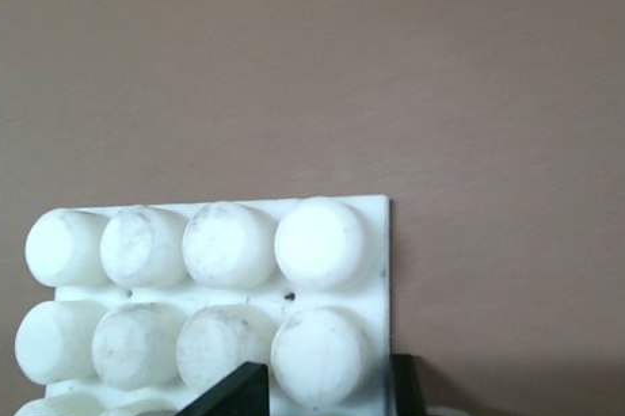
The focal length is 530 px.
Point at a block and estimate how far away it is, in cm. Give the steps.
Position in the image: (174, 293)
Edges: (18, 362), (388, 355)
Apparent span = √((388 − 18)² + (362 − 355)²) = 370 px
True span ≈ 12.3 cm
Depth = focal length × true span / apparent span = 530 × 12.3 / 370 = 17.6 cm
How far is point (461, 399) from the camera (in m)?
0.156
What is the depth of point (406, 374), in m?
0.144
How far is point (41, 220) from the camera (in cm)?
17.9
